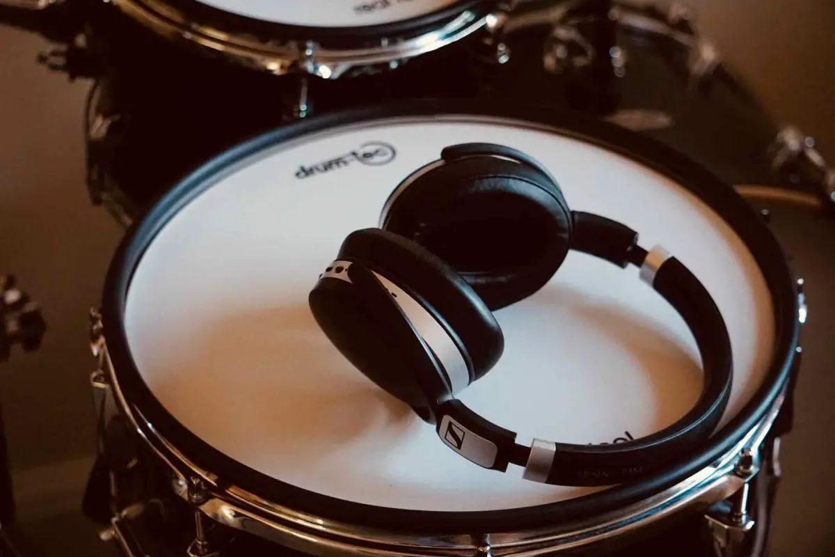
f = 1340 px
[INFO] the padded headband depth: 0.601 m.
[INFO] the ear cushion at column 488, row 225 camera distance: 0.682 m.
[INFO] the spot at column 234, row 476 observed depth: 0.606 m.
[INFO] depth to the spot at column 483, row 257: 0.694 m.
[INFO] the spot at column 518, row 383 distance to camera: 0.673 m.
